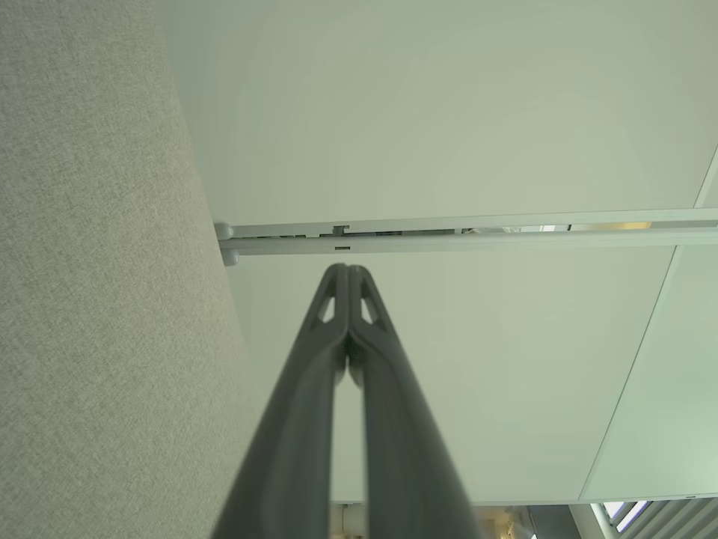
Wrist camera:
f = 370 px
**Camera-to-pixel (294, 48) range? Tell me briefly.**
Somewhere near 628mm.

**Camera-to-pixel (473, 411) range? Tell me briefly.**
Somewhere near 1074mm.

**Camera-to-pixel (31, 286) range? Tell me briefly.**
Somewhere near 167mm.

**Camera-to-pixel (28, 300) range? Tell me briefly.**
Somewhere near 165mm.

